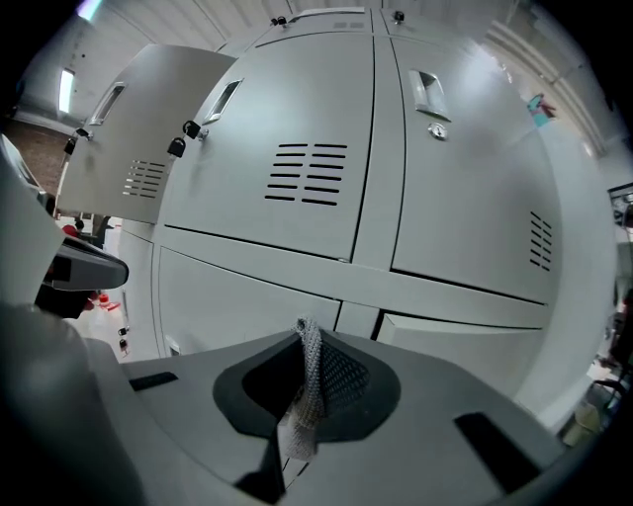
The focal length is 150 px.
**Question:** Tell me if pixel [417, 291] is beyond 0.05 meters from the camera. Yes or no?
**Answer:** Yes.

